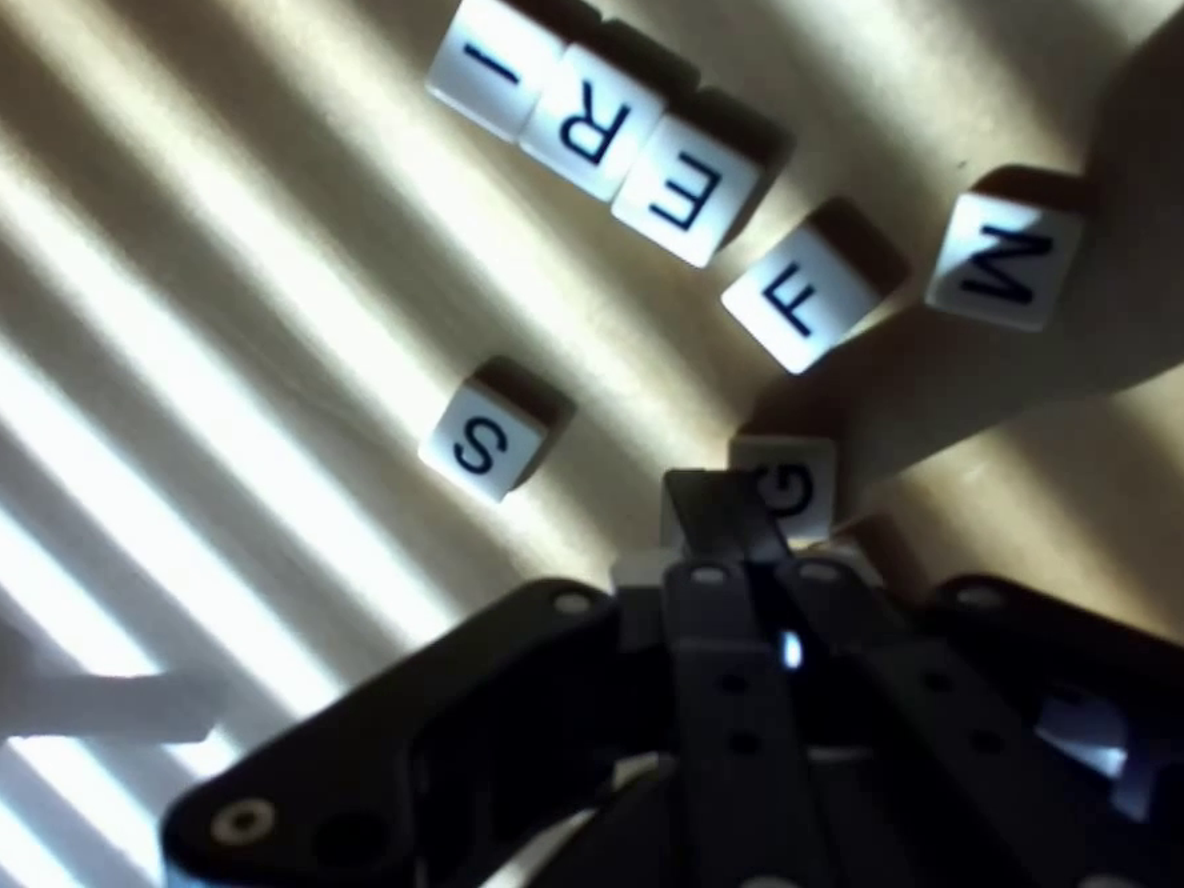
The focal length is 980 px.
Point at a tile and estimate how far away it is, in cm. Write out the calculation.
Location: (498, 56)
Opposite edges: (461, 113), (523, 13)
Size in the image = sqrt((523 - 461)^2 + (113 - 13)^2) = 118 px
True size ≈ 1.8 cm
Distance = focal length * true size / size in the image = 980 * 1.8 / 118 = 14.9 cm
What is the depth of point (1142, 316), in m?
0.15
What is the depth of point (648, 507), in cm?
18.2
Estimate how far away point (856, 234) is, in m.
0.16
